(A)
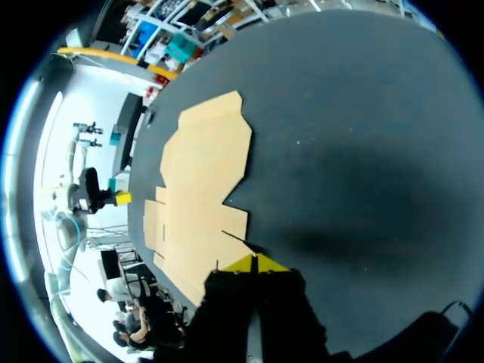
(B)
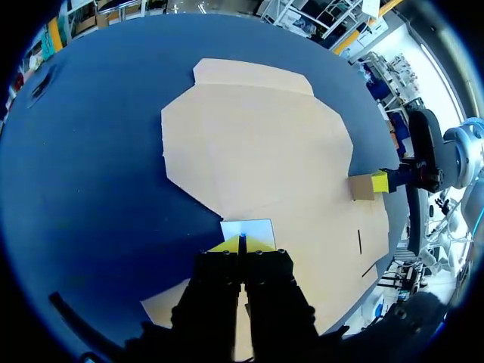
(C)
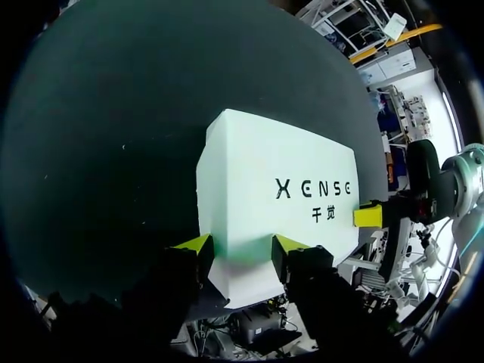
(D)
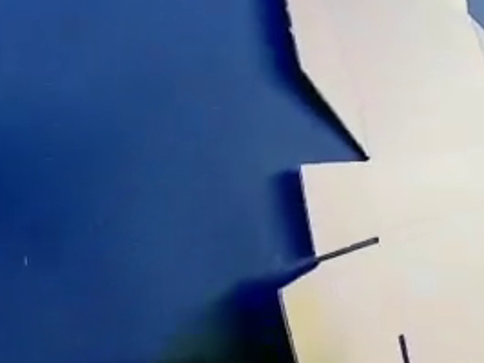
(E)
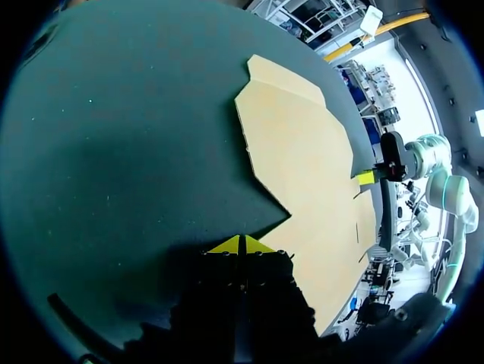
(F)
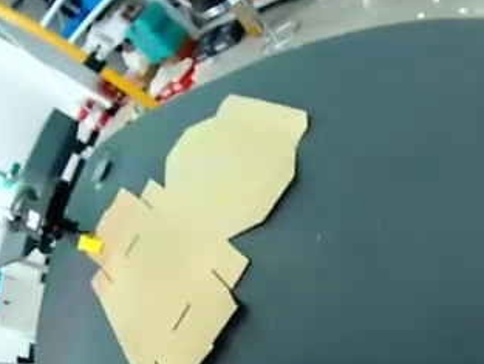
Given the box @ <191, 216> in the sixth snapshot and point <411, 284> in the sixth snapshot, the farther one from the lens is the box @ <191, 216> in the sixth snapshot.
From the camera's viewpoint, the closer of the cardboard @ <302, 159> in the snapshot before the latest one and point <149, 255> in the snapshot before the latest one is point <149, 255> in the snapshot before the latest one.
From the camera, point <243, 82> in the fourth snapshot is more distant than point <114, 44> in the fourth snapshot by 21mm.
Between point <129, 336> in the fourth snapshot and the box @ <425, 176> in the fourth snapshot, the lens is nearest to point <129, 336> in the fourth snapshot.
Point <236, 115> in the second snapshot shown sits 152mm from the camera.
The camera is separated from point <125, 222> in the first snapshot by 2196mm.
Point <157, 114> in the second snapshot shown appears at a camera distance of 125mm.
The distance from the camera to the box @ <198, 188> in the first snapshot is 254mm.
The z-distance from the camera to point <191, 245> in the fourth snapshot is 128mm.
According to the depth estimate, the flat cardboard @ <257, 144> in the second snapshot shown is 152mm from the camera.
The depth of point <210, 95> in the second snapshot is 147mm.
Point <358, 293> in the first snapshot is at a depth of 112mm.
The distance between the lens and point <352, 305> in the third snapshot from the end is 147mm.
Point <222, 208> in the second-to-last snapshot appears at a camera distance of 103mm.
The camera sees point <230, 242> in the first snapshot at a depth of 207mm.
